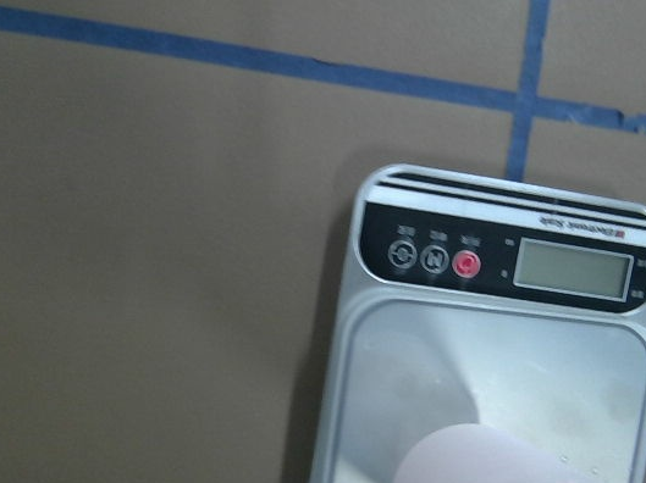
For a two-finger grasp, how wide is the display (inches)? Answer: 0.8 inches
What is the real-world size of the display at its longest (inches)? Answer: 2.1 inches
